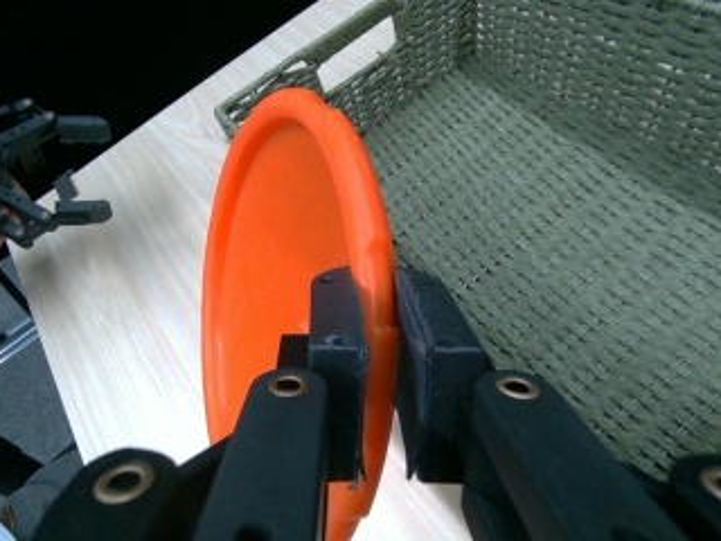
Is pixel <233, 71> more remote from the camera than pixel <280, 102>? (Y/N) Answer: Y
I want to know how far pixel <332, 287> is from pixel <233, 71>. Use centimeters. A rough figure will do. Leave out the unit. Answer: 57
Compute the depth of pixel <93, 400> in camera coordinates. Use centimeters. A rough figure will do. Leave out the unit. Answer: 40
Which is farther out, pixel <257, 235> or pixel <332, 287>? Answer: pixel <257, 235>
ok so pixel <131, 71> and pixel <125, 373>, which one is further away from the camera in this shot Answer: pixel <131, 71>
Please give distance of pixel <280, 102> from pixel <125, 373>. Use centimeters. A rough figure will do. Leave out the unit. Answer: 33
